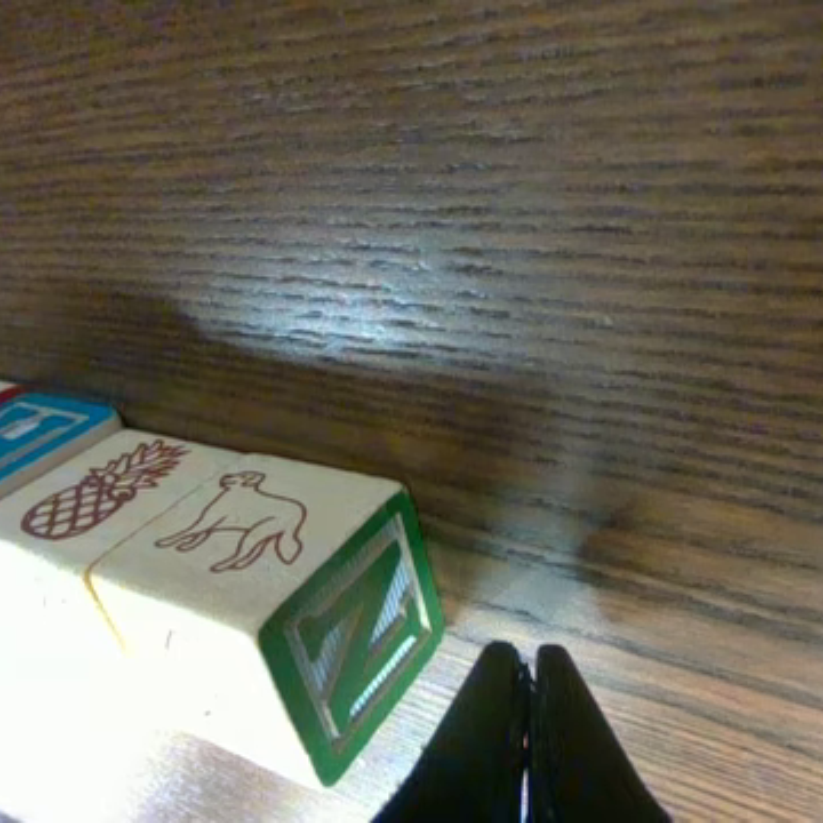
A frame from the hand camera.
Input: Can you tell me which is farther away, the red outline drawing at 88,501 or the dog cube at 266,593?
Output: the red outline drawing
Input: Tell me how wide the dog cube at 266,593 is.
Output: around 40 millimetres
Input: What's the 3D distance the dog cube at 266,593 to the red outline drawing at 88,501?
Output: around 41 millimetres
